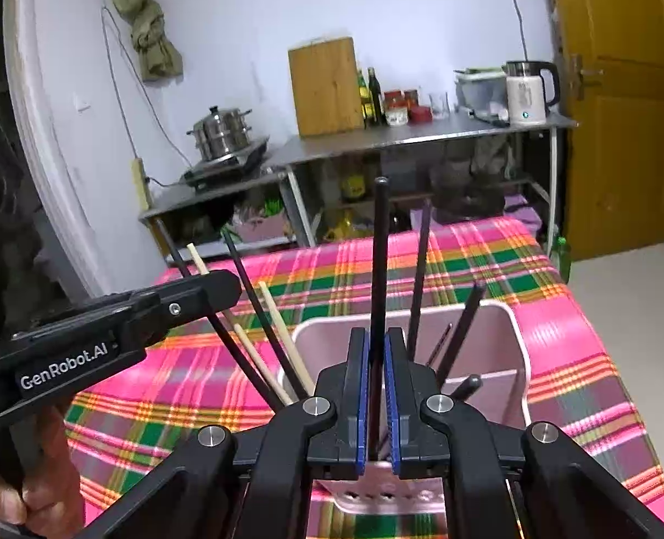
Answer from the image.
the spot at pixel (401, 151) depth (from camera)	1.445 m
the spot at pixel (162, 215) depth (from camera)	1.442 m
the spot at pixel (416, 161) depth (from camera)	1.462 m
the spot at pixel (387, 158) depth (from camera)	1.467 m
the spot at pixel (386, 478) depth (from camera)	0.182 m
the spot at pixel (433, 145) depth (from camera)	1.415 m
